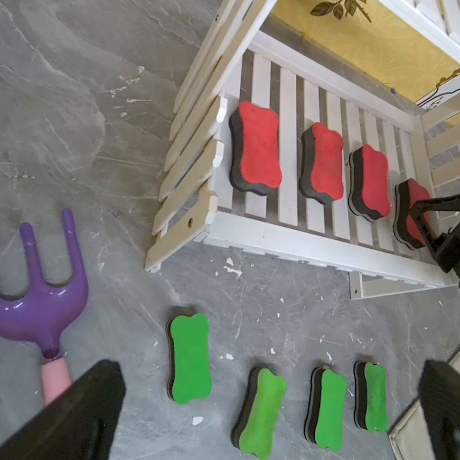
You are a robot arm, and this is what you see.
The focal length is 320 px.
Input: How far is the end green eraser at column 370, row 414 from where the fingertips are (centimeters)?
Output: The gap is 37.4 centimeters.
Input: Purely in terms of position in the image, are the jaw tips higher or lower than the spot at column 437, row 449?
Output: The jaw tips are higher in the image.
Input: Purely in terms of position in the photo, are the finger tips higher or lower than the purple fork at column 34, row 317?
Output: The finger tips are lower in the photo.
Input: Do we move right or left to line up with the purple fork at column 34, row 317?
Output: For the purple fork at column 34, row 317, it's left.
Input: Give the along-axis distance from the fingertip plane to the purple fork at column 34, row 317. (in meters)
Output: About 0.130 meters.
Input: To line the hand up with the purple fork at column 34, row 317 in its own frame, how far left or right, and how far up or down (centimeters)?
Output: The gripper should go 19.2 centimeters left and 11.2 centimeters down.
